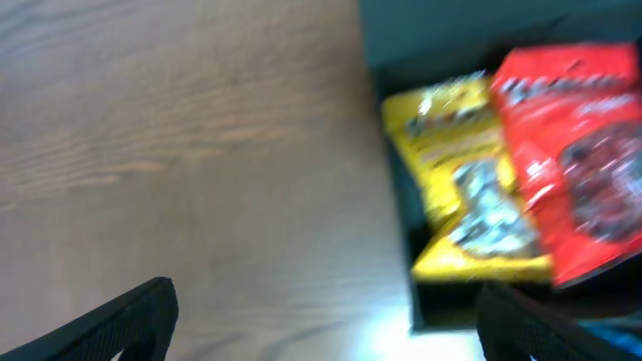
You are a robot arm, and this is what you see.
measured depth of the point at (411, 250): 26.9 centimeters
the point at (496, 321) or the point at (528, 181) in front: the point at (496, 321)
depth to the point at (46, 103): 40.2 centimeters
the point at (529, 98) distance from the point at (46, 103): 51.8 centimeters
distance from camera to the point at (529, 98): 21.3 centimeters
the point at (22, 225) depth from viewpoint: 39.4 centimeters
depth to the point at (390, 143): 26.4 centimeters
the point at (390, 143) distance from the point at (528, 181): 10.1 centimeters
